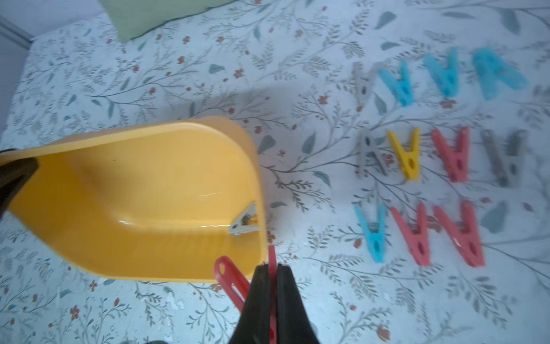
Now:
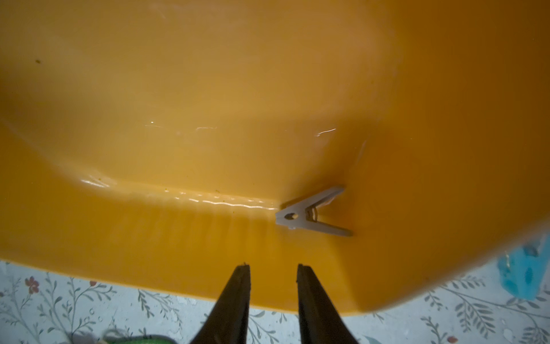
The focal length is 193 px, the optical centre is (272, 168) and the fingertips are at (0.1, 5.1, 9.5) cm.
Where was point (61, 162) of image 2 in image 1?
[113, 211]
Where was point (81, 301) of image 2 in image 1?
[106, 320]
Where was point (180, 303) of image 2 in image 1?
[173, 310]
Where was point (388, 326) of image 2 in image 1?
[310, 303]
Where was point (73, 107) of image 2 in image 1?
[124, 180]
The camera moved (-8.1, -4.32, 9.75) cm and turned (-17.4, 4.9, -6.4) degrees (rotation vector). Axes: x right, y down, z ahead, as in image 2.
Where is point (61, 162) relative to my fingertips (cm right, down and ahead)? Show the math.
Match in image 1: (113, 211)
Lens distortion: small, but non-square pixels can throw off triangulation
Depth ≈ 15.2 cm
Right of the camera ≈ -16.8 cm
Down from the camera ≈ -0.4 cm
From the fingertips = (right, down, depth) - fingertips = (-16.8, -0.4, 15.2) - (0.1, 5.1, 9.5) = (-16.9, -5.5, 5.7) cm
Would the fingertips close on that exact spot? no
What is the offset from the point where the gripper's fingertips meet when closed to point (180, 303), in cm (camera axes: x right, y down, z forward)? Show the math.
Match in image 1: (173, 310)
Lens distortion: small
Without the rotation = (173, 310) rotated by (17.4, -4.9, 6.4) degrees = (157, 228)
Disparity in y = 228 - 303 = -75 px
Pixels from centre = 228 - 168 = 60 px
Depth = (focal length * move down - pixels from centre * move ahead) / disparity = (193 * (-4.32) - 60 * 9.75) / (-75) = (-833.76 - 585) / (-75) = -1418.76 / (-75) = 18.9 cm
Right of the camera ≈ -9.1 cm
Down from the camera ≈ 12.4 cm
From the fingertips = (right, down, depth) - fingertips = (-9.1, 12.4, 18.9) - (0.1, 5.1, 9.5) = (-9.2, 7.3, 9.4) cm
Would the fingertips close on that exact spot? no
